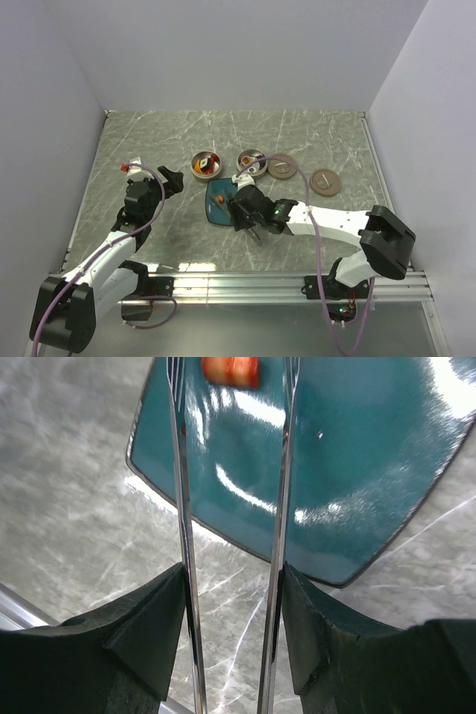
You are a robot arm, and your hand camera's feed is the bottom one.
**Question:** Tool tip moves 0.9 inches along its heading. Still short of the teal plate at (350, 491) afterwards?
**Answer:** Yep.

**Question:** For alignment with the teal plate at (350, 491), is a rightward move of the end effector required?
**Answer:** Yep.

